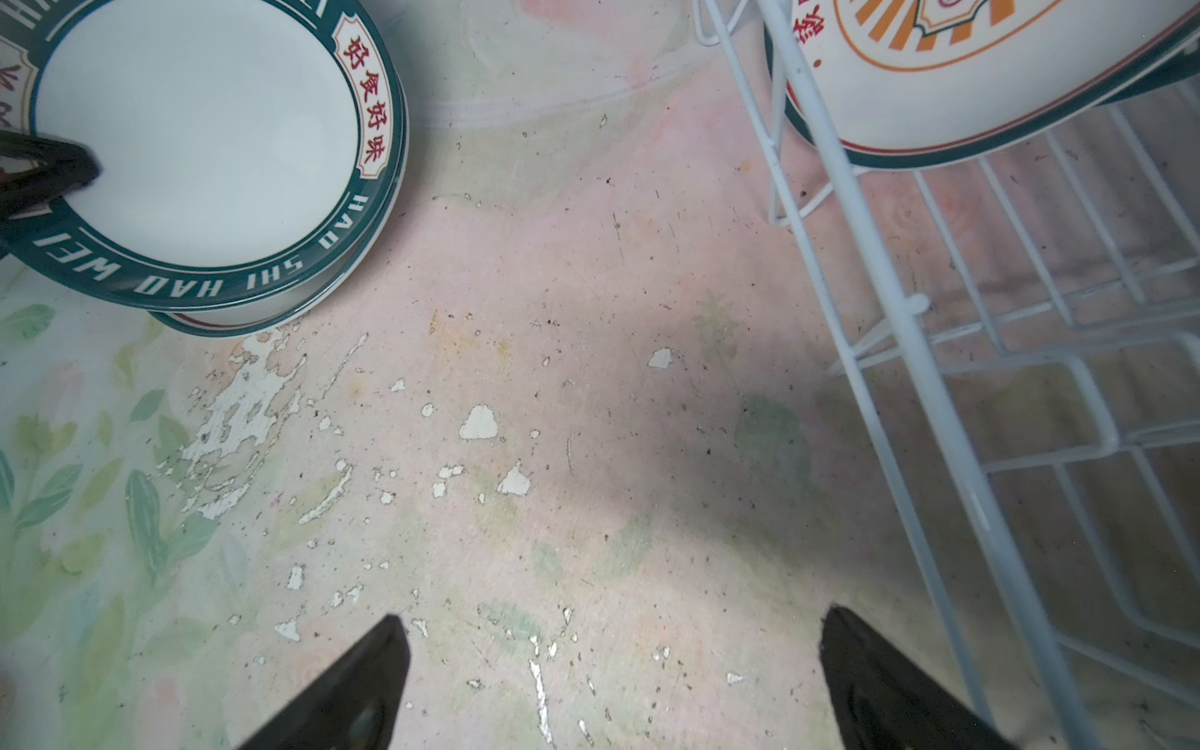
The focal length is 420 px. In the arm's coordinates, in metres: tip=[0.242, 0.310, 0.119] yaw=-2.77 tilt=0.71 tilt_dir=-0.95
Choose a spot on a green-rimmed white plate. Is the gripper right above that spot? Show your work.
Green-rimmed white plate: pixel (195, 129)
Spot straight below the gripper: (653, 560)
Gap right in the image ≈ -0.244 m
Gap up in the image ≈ 0.215 m
Image right, in the arm's axes = (cos(yaw), sin(yaw)) = (cos(-2.77), sin(-2.77)) = (-0.932, -0.363)
Image up, in the arm's axes = (-sin(yaw), cos(yaw)) = (0.363, -0.932)
Move = gap right × image right + gap up × image up = -0.244 × (-0.932, -0.363) + 0.215 × (0.363, -0.932) = (0.305, -0.112) m
Goal = tip + move = (0.242, 0.310) + (0.305, -0.112) = (0.547, 0.198) m
Length of the move = √(0.305² + (-0.112)²) = 0.325 m
Lined up (within 0.02 m)? 0.325 ≥ 0.02, so no
